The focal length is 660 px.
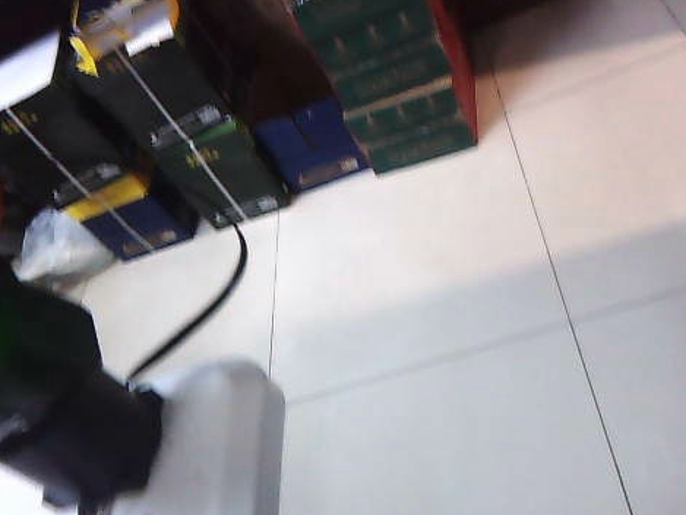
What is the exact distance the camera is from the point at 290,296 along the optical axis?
4.687 ft

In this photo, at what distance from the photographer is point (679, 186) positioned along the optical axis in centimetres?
119.0

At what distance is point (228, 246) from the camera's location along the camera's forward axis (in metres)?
1.629

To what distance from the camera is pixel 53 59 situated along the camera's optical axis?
4.500 feet

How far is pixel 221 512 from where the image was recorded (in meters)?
0.294

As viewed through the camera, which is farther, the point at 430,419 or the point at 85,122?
the point at 85,122

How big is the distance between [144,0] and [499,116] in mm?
775

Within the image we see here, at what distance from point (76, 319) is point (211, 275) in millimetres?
1302

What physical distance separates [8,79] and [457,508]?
1207mm

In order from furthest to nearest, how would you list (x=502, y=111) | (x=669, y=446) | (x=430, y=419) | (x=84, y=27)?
(x=502, y=111) → (x=84, y=27) → (x=430, y=419) → (x=669, y=446)

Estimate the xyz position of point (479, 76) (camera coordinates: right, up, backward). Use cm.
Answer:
(33.4, 44.3, -163.7)

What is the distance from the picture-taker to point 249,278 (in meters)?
1.520

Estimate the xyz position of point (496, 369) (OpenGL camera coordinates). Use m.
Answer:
(0.261, -0.190, -1.111)

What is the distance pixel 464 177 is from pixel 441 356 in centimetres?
44.5

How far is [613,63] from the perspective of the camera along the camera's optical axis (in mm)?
1466

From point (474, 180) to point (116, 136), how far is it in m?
0.772

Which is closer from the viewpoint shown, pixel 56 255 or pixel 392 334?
pixel 392 334

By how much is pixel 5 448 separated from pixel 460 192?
48.03 inches

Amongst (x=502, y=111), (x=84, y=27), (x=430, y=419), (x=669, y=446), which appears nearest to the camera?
(x=669, y=446)

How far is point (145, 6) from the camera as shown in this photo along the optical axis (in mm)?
1275

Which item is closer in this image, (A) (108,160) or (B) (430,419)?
(B) (430,419)

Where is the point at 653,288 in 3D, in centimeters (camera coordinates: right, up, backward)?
(51.8, -5.2, -108.6)

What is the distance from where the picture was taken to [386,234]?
1.422m
